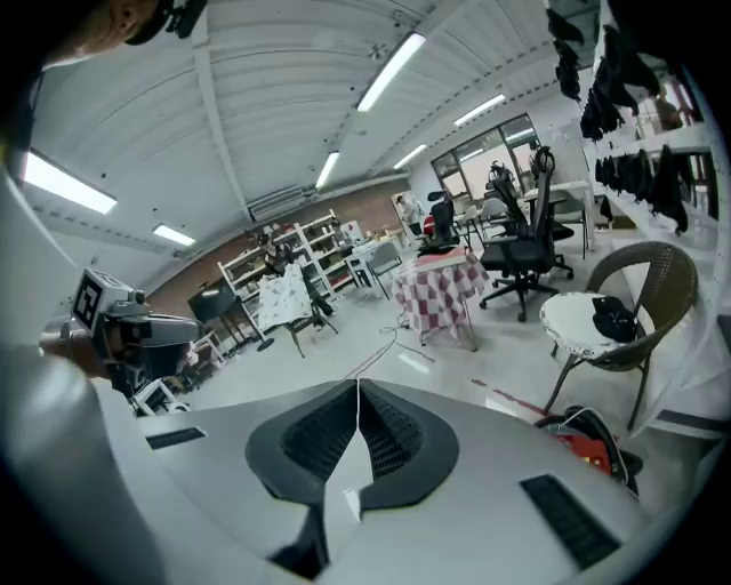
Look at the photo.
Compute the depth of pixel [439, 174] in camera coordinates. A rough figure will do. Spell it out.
Four hundred forty-eight centimetres

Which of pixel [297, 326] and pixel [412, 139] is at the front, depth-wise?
Pixel [297, 326]

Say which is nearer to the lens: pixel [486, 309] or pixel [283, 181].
Pixel [486, 309]

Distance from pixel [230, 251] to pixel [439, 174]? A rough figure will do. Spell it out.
Six hundred nineteen centimetres

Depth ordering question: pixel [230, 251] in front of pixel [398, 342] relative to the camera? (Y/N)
N

